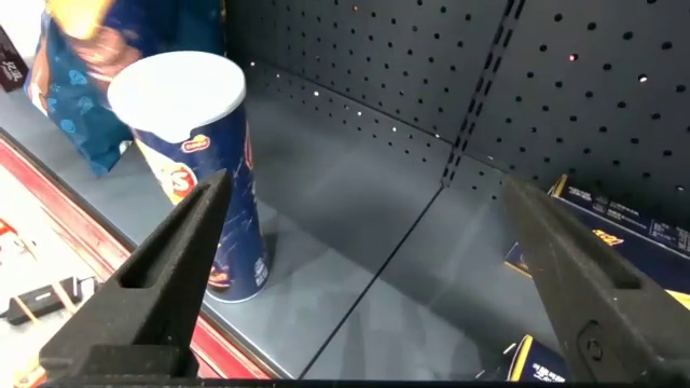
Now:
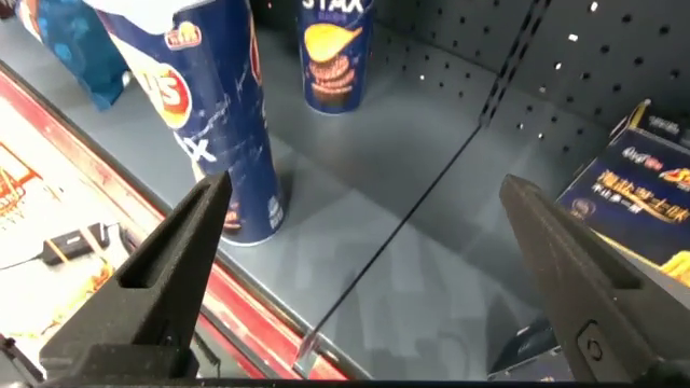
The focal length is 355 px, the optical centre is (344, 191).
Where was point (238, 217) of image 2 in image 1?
[228, 277]
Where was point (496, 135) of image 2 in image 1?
[456, 195]
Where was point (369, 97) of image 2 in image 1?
[344, 162]
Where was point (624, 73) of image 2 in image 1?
[550, 149]
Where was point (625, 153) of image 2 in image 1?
hidden
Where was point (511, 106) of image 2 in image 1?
[466, 170]
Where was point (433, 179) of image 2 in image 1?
[402, 236]
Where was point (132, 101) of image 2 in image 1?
[127, 168]
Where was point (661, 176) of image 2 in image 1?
hidden
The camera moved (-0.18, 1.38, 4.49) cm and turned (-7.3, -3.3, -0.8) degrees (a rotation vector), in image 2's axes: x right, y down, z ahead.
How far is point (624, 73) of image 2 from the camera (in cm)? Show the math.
In image 1: (550, 149)
Lens distortion: small
Without the rotation = (550, 149) rotated by (7.3, 3.3, 0.8) degrees = (585, 103)
Disparity in x = 585 - 624 = -39 px
Pixels from centre = 585 - 344 = 241 px
Depth = (focal length · move right - pixels from centre · move ahead) / disparity = (355 · (-0.18) - 241 · 4.49) / (-39) = (-63.9 - 1082.09) / (-39) = -1145.99 / (-39) = 29.4 cm
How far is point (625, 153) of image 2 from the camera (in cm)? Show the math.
In image 1: hidden, so can't triangulate
Depth ≈ 27.0 cm
